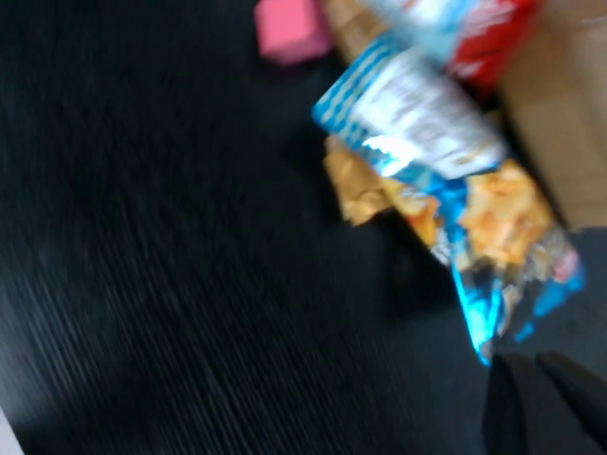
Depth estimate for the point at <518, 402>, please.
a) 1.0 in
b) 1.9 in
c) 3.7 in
c)

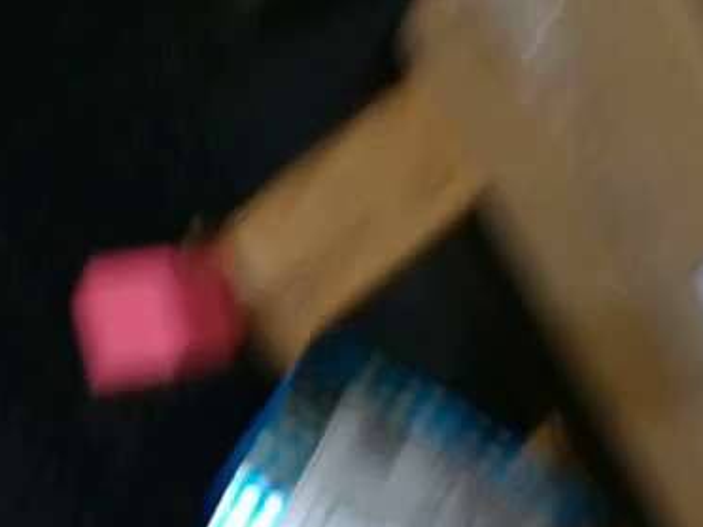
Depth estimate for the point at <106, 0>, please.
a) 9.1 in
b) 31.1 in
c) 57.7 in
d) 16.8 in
d)

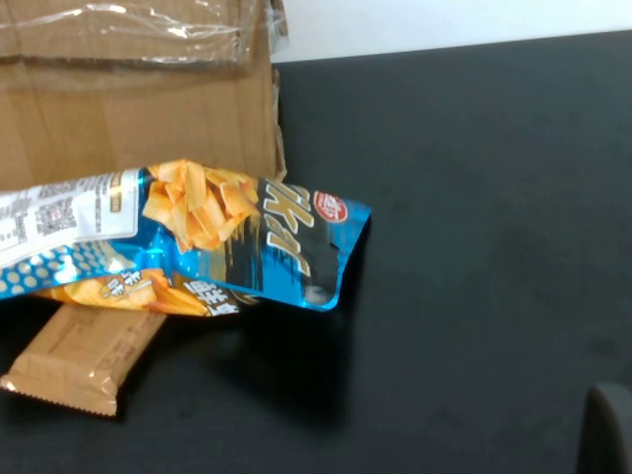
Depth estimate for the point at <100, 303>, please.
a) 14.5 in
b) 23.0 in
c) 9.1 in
a)

